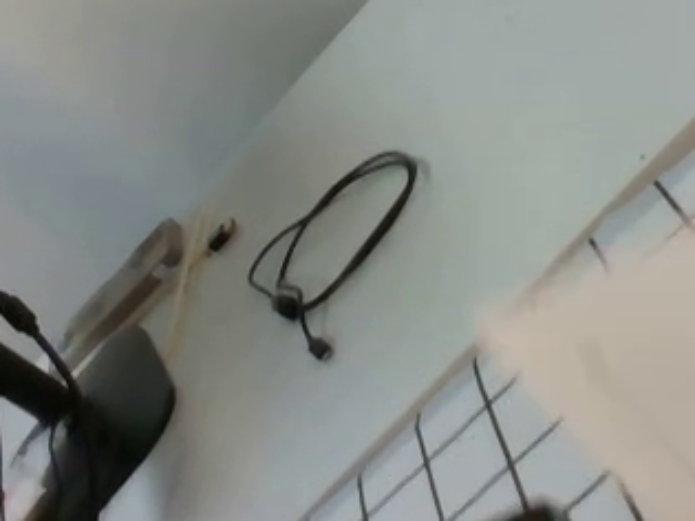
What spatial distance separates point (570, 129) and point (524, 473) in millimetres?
239

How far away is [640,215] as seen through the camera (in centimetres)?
60.5

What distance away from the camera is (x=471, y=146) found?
31.72 inches

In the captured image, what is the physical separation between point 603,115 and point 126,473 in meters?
0.399

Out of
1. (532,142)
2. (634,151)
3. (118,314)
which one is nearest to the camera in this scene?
(634,151)

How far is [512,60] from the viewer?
84.0cm

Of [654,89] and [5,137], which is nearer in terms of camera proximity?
[654,89]

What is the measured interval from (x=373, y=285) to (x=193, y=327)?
24.2 centimetres

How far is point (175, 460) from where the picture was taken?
2.771ft

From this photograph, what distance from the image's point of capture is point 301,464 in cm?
70.2

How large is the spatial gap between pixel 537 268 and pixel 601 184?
0.172 ft

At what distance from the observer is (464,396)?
0.618 m

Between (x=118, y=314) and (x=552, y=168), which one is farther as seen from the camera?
(x=118, y=314)

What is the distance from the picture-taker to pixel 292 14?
1.214 m

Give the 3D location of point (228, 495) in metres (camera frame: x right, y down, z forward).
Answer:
(-0.066, 0.131, 0.747)

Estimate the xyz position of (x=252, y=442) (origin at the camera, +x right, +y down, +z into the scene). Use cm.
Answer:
(-5.4, 10.5, 77.1)

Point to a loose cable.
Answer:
(338,235)

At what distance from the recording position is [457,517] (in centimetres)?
55.8
